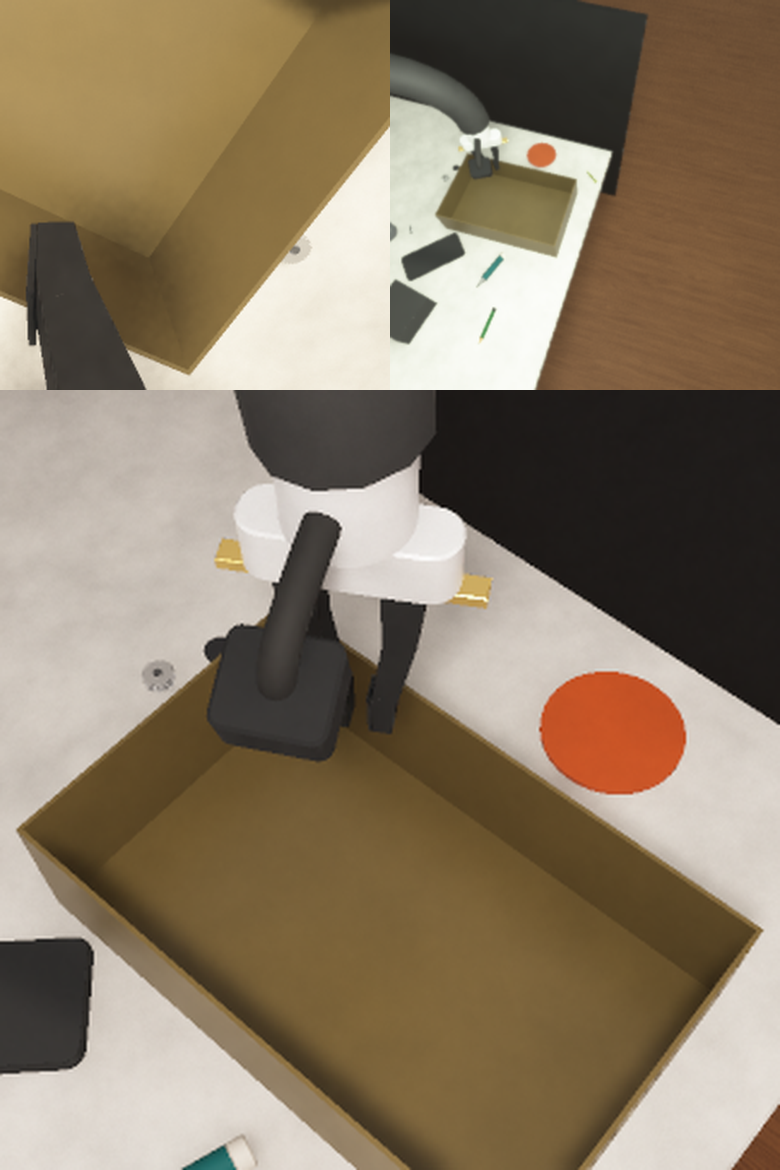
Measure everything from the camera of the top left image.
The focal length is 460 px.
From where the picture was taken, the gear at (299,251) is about 31.4 cm away.
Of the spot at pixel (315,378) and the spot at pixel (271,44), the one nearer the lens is the spot at pixel (271,44).
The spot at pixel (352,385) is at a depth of 39.1 cm.
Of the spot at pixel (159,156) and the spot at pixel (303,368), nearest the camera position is the spot at pixel (159,156).
